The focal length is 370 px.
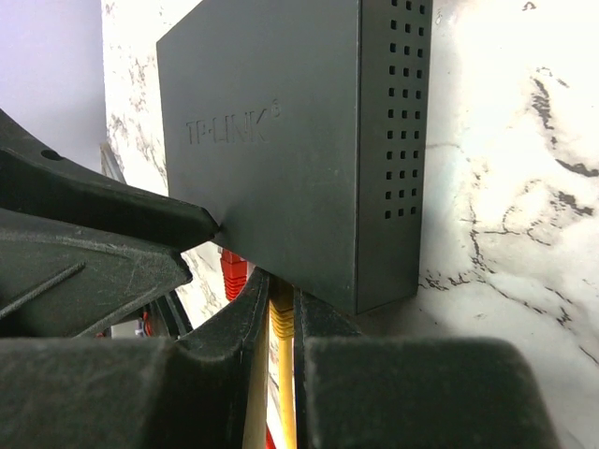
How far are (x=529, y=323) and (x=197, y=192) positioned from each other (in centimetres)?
13.9

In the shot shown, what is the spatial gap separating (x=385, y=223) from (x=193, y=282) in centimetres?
22.1

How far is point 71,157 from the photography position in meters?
0.574

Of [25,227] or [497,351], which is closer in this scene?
[497,351]

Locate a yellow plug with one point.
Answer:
[282,319]

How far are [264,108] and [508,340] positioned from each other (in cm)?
9.2

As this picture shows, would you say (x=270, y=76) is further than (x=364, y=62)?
Yes

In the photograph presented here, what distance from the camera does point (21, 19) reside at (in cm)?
44.8

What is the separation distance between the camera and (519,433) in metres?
0.029

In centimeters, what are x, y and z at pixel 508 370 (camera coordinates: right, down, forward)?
(1.9, 1.3, 3.3)

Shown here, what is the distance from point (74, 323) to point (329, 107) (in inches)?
4.87

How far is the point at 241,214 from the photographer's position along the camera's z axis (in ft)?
0.447

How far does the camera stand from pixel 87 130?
561mm

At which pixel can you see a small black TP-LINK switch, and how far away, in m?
[282, 140], 0.108 m

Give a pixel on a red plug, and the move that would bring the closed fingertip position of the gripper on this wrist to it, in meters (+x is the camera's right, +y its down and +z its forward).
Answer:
(235, 267), offset (-0.026, 0.000, 0.029)

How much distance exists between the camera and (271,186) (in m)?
0.116

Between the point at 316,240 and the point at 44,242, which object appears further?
the point at 44,242

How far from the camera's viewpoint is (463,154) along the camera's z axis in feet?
0.295

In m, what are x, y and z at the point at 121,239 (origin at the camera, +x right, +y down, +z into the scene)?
(-0.063, 0.005, 0.127)

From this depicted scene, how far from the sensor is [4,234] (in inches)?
4.69
